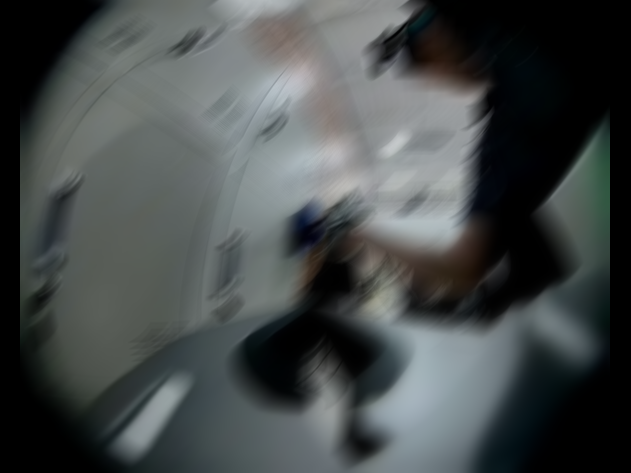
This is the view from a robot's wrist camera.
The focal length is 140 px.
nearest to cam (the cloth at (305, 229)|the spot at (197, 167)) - the spot at (197, 167)
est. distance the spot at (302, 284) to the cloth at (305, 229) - 105.4 centimetres
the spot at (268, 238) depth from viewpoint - 33.6 centimetres
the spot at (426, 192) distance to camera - 473.8 centimetres
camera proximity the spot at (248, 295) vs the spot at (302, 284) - the spot at (248, 295)
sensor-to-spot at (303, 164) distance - 48.7 centimetres
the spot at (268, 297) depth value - 33.2 centimetres
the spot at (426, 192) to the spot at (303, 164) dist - 644.4 centimetres
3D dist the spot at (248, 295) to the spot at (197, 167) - 26.9 centimetres
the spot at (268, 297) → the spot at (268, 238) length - 15.3 centimetres
